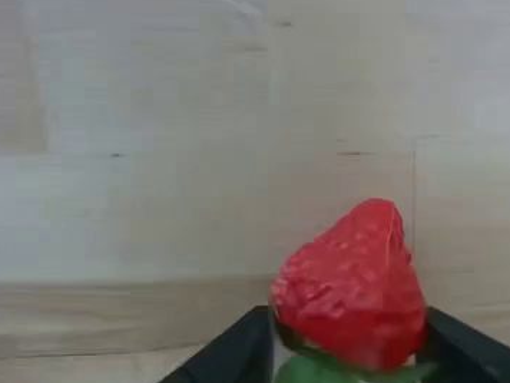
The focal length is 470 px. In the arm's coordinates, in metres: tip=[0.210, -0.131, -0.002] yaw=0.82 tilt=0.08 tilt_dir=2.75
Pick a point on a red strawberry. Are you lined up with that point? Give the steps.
Red strawberry: at (348, 300)
Spot straight below the gripper: (356, 325)
Gap right in the picture ≈ -0.003 m
Gap up in the picture ≈ 0.012 m
Picture right, in the arm's axes = (cos(yaw), sin(yaw)) = (cos(0.82), sin(0.82)) = (0.682, 0.731)
Picture up, in the arm's axes = (-sin(yaw), cos(yaw)) = (-0.731, 0.682)
Move = gap right × picture right + gap up × picture up = -0.003 × (0.682, 0.731) + 0.012 × (-0.731, 0.682) = (-0.011, 0.006) m
Target = tip + move = (0.210, -0.131) + (-0.011, 0.006) = (0.199, -0.125) m
Length of the move = √((-0.011)² + 0.006²) = 0.013 m
Lined up (within 0.02 m)? 0.013 < 0.02, so yes
